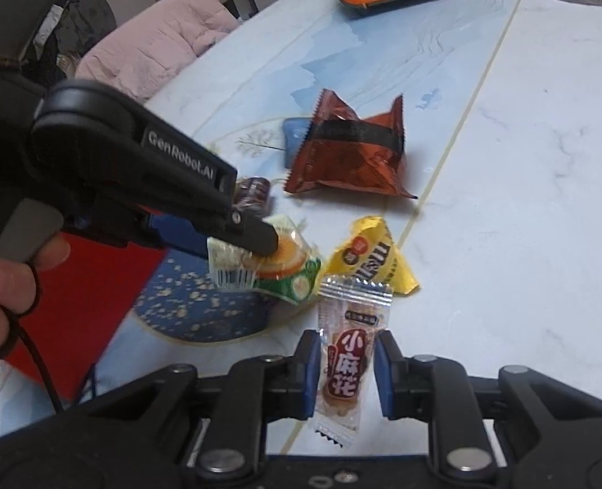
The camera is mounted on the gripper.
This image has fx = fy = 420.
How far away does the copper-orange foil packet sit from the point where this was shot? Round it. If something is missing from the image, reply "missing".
27 centimeters

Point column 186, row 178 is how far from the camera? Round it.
14 centimeters

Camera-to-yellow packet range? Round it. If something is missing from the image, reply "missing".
23 centimeters

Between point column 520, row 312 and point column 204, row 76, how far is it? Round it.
53 centimeters

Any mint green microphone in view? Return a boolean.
False

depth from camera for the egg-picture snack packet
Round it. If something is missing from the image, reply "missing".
22 centimeters

